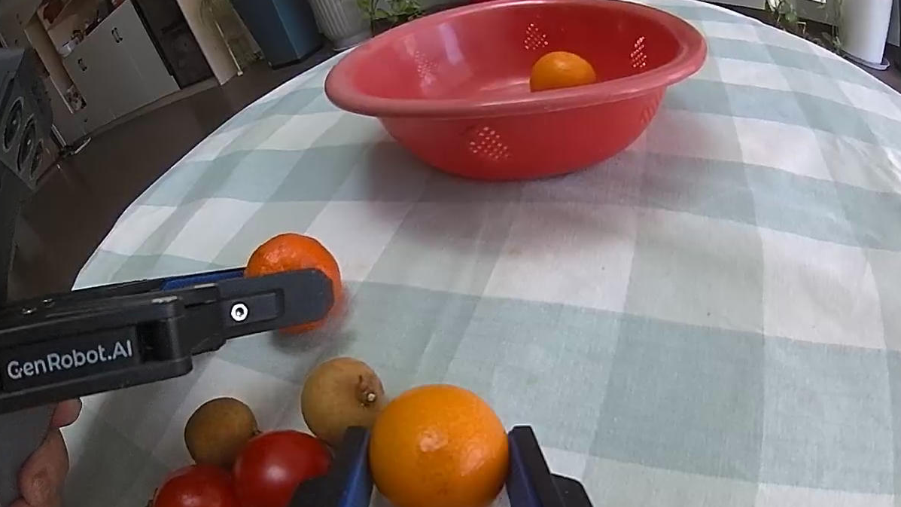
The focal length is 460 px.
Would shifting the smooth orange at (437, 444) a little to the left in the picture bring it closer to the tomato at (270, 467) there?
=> yes
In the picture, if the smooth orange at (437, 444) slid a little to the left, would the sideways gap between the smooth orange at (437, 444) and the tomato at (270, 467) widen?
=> no
